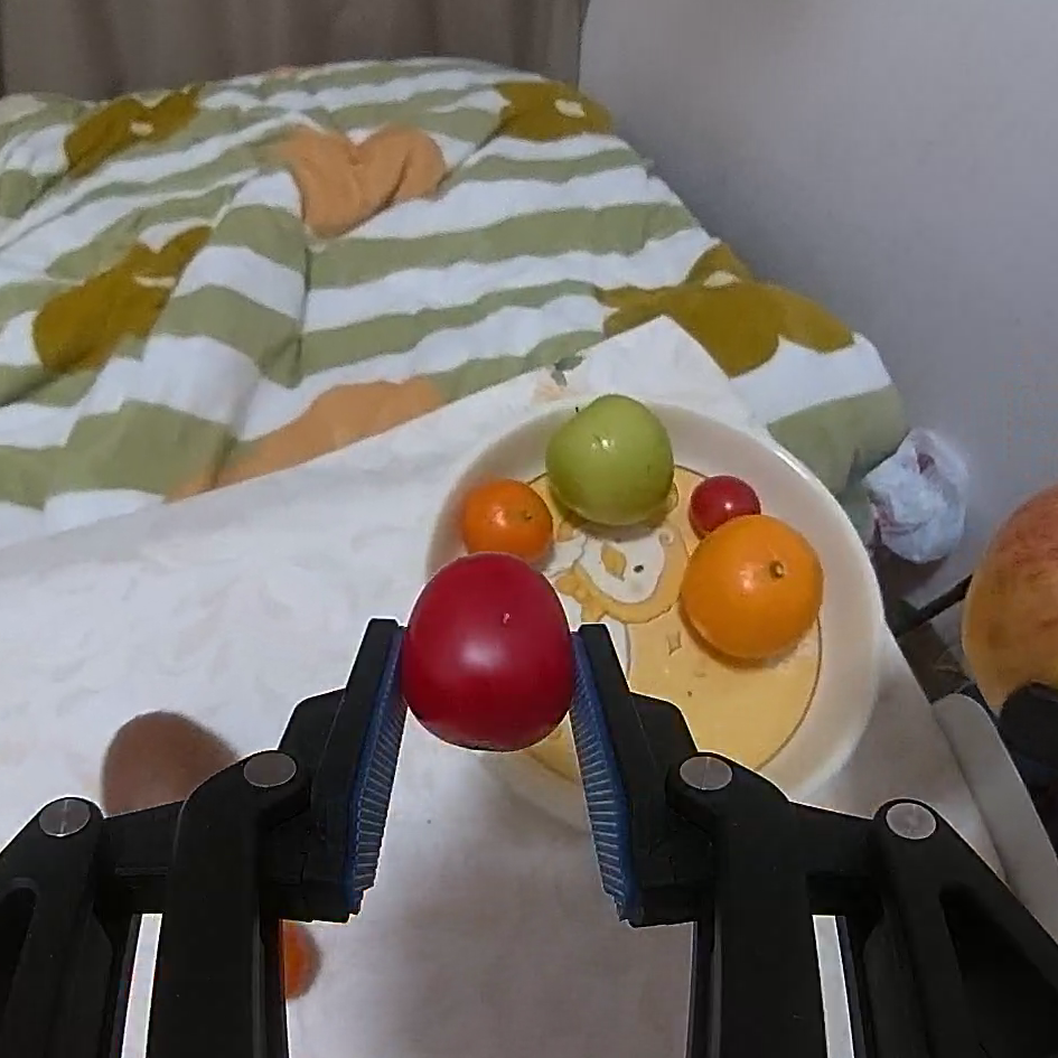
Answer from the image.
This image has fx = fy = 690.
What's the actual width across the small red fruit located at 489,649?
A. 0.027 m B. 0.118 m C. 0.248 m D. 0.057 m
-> A. 0.027 m
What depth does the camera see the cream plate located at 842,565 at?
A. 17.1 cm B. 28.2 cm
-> B. 28.2 cm
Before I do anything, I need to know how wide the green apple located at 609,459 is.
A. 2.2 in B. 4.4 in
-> A. 2.2 in
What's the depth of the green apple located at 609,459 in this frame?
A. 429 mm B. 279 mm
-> B. 279 mm
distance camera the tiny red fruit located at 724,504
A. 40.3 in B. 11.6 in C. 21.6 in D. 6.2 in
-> B. 11.6 in
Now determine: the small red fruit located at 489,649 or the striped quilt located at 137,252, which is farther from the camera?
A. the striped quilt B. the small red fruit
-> A. the striped quilt
